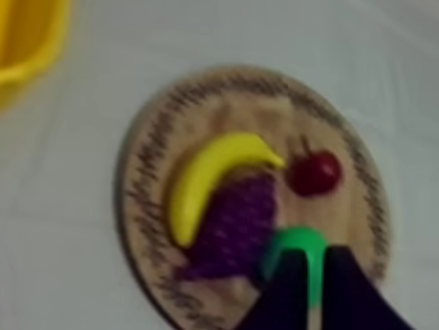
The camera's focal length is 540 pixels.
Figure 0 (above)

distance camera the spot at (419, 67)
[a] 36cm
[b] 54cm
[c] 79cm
c
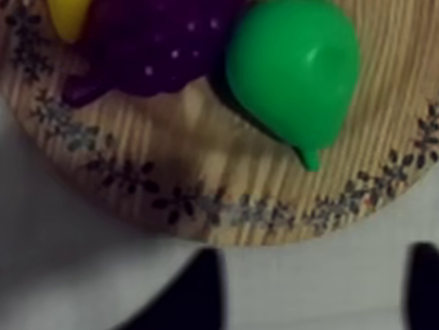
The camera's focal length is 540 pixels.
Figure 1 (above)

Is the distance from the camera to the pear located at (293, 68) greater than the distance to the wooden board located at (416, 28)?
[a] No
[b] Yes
a
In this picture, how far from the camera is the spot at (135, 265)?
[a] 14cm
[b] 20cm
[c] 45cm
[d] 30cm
d
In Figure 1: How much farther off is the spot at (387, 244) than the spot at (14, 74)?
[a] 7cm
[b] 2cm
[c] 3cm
a
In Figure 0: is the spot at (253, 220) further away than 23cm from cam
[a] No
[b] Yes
b
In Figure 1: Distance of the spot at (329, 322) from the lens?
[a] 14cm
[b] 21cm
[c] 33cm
c
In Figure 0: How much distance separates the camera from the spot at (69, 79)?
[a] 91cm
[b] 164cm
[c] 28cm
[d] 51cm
d
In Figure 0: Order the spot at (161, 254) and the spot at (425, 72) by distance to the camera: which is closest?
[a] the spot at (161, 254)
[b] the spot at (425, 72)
a
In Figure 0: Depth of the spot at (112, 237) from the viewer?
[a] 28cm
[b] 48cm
b
